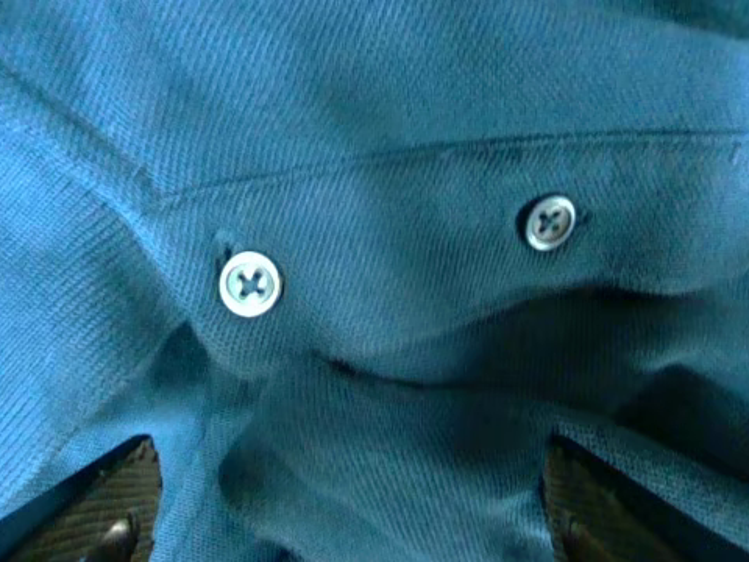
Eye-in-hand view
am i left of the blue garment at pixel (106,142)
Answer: no
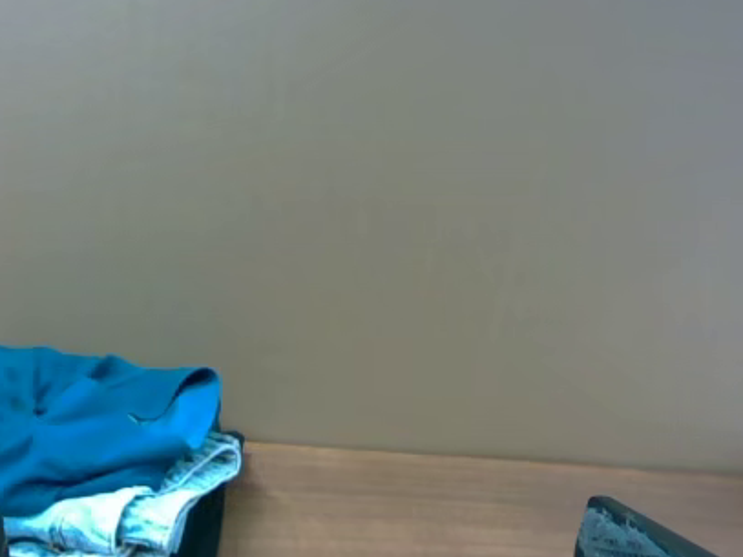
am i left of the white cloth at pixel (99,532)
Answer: no
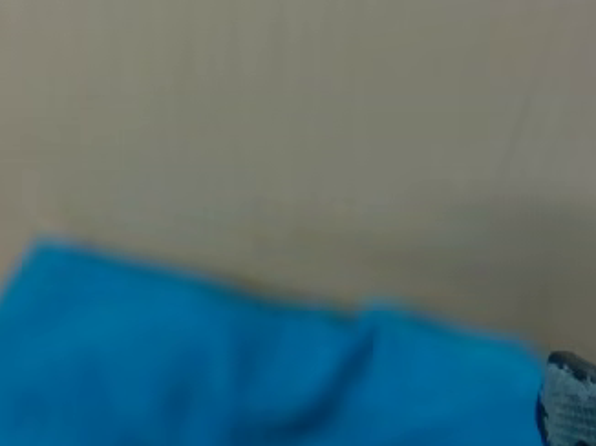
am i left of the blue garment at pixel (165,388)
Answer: no
